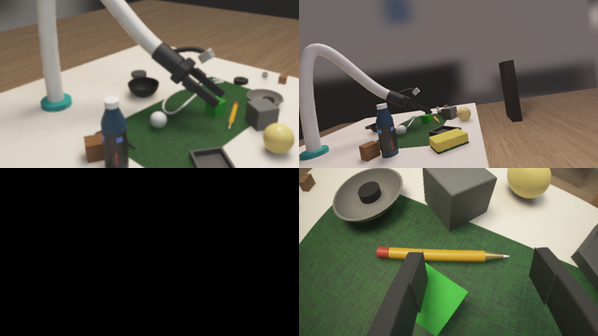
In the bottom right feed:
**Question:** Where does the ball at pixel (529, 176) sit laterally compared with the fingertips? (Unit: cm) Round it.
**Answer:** My estimate is 7 centimetres to the right.

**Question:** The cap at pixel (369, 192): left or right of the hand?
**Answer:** left

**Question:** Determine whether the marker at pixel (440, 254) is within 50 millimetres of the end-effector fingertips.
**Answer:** no

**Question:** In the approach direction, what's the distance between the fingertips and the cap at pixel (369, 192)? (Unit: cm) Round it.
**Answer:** Approximately 11 centimetres.

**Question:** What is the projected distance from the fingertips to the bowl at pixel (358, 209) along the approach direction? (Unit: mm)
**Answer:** About 97 millimetres, forward only.

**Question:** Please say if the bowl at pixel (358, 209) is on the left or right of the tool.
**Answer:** Left, as far as I can tell.

